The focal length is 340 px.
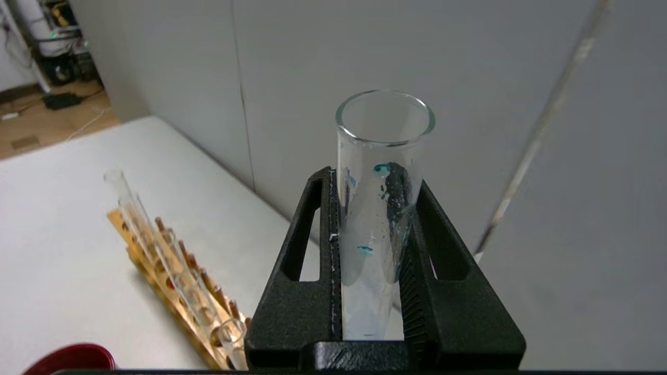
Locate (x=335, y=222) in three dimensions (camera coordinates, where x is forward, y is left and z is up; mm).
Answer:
(150, 0, -13)

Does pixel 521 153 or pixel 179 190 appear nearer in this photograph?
pixel 521 153

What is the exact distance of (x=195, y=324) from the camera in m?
0.34

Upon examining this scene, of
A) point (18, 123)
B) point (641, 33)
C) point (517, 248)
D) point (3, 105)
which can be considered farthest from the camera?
point (3, 105)

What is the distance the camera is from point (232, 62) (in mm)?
499

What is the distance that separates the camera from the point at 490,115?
257mm

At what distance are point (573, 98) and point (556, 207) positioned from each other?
0.08 meters

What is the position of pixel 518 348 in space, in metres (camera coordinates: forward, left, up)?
(0.098, -0.053, -0.046)

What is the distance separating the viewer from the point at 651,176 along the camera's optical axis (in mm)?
204

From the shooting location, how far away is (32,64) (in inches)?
107.76

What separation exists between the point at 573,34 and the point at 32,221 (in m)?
0.73

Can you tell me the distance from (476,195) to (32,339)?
52.2cm

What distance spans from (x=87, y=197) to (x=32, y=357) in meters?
0.29

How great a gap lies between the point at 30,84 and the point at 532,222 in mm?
3775

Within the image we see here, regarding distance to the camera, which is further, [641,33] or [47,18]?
[47,18]

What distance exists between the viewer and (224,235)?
0.55 meters

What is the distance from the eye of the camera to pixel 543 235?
0.880ft

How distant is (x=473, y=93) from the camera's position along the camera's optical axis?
25.9cm

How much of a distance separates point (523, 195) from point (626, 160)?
0.07 m

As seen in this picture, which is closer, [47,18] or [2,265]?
[2,265]

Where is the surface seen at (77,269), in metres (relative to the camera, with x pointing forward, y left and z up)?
(0.479, 0.368, -0.110)

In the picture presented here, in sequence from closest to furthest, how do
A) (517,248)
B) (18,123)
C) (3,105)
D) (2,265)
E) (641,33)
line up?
1. (641,33)
2. (517,248)
3. (2,265)
4. (18,123)
5. (3,105)

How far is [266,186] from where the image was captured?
594 mm
